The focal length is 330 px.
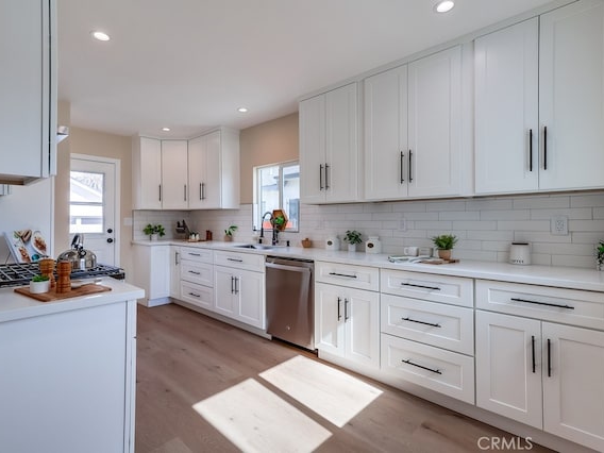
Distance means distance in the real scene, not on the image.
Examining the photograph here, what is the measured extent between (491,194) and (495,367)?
3.51 feet

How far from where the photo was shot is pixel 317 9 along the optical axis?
1985 mm

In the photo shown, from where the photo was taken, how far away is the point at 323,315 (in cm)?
280

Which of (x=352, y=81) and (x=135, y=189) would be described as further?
(x=135, y=189)

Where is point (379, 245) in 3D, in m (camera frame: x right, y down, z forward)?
(0.70, 0.17, 3.05)

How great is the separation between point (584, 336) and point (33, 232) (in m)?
3.75

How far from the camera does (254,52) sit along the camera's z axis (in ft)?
8.11

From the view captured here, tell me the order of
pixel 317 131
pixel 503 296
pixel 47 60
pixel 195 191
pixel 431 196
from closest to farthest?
pixel 47 60, pixel 503 296, pixel 431 196, pixel 317 131, pixel 195 191

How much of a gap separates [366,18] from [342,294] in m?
1.92

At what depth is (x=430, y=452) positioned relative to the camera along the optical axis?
1738mm

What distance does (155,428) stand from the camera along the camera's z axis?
75.2 inches

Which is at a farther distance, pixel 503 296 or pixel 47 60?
pixel 503 296

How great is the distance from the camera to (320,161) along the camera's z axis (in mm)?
3150

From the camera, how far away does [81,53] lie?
245 centimetres

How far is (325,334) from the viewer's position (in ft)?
9.12

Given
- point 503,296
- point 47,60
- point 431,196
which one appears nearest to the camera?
point 47,60

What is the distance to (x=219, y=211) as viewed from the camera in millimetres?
4942

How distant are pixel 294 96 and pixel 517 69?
1910mm

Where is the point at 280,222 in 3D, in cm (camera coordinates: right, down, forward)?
(-26, -4, 395)

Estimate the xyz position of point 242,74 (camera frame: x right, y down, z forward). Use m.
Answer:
(-0.51, -1.30, 2.85)

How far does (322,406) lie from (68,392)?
4.80 feet

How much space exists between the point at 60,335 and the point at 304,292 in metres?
1.94

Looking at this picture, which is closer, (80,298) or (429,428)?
(80,298)
